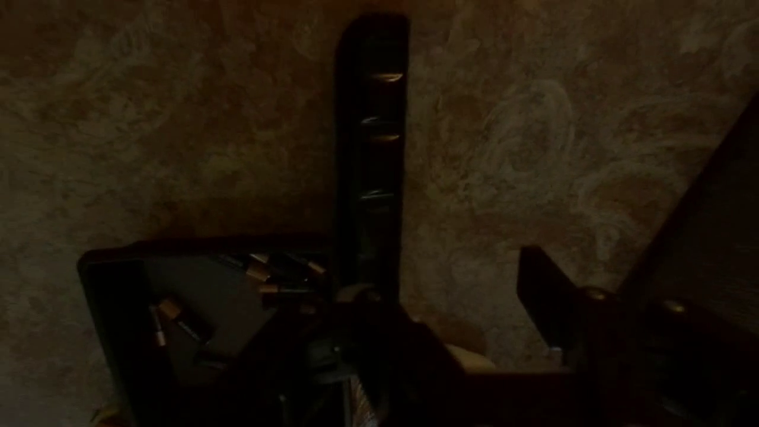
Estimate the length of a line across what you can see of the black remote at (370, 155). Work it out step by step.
Physical span ~ 4.4 cm
Opposite edges: (335, 154), (403, 156)
Apparent span = sqrt((403 - 335)**2 + (156 - 154)**2) = 68 px
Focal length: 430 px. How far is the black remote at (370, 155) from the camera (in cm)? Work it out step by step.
Distance = focal length * physical span / apparent span = 430 * 4.4 / 68 = 27.8 cm
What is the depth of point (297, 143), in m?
0.31
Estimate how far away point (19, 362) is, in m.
0.37
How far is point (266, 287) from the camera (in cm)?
33.4
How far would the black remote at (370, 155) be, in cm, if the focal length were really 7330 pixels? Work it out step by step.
Distance = focal length * physical span / apparent span = 7330 * 4.4 / 68 = 474.3 cm
